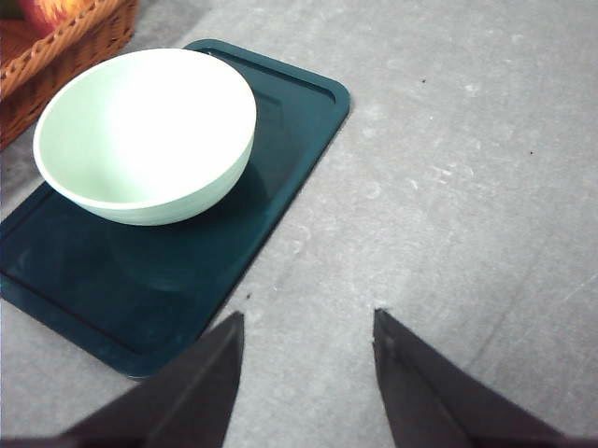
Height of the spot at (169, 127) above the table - 0.02 m
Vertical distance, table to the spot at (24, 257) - 0.00 m
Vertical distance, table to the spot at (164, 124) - 0.02 m
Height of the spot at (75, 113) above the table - 0.05 m
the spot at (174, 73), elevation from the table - 0.05 m
